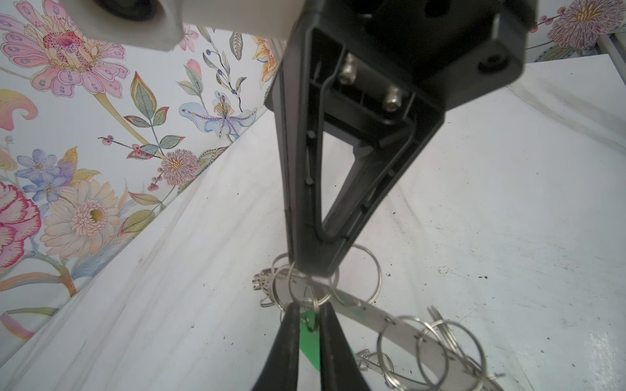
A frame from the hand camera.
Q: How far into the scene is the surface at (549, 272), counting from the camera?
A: 19.6 centimetres.
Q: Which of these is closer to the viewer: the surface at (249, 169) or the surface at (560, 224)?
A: The surface at (560, 224).
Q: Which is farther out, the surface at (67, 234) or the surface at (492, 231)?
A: The surface at (67, 234).
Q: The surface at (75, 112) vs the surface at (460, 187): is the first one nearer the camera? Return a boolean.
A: False
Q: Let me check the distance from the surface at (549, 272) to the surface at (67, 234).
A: 68.6 centimetres.
